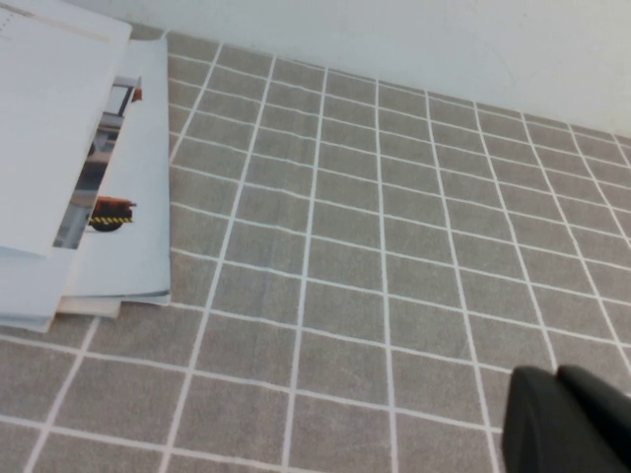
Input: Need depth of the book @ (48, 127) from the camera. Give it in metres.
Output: 0.354 m.
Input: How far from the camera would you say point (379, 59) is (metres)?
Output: 0.556 m.
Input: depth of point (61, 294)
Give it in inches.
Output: 11.2 in.
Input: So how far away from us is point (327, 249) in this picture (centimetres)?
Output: 36.9 cm.
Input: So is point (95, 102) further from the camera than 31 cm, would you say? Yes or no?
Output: Yes.
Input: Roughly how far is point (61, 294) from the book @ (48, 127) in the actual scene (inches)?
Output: 4.8 in.
